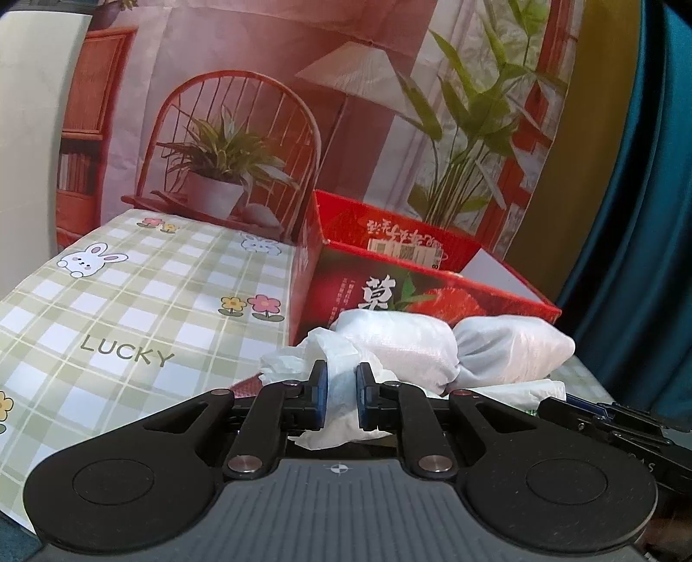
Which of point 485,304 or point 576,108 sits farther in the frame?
point 576,108

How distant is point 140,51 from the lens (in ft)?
1.538

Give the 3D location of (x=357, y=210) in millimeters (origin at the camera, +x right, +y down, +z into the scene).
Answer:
(23, -117, 464)

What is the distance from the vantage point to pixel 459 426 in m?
0.080

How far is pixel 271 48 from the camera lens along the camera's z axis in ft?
1.676

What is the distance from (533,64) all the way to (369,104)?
425mm

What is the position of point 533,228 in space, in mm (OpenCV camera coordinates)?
(492, -157, 708)

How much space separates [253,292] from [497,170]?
591 mm

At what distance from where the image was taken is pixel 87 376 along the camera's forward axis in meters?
0.193

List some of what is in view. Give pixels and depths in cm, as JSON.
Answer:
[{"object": "backdrop", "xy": [268, 108], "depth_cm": 57.5}, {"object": "white plastic bag", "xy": [333, 381], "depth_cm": 13.2}]

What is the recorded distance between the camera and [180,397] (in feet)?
0.728

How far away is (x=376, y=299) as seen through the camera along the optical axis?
0.932 feet

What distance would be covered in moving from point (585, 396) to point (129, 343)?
63.7 centimetres

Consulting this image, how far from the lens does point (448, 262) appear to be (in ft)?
1.698

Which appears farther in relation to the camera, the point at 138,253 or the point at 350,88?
the point at 350,88

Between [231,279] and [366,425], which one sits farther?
[231,279]

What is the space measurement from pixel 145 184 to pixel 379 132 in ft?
1.806

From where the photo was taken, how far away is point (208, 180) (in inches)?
25.17
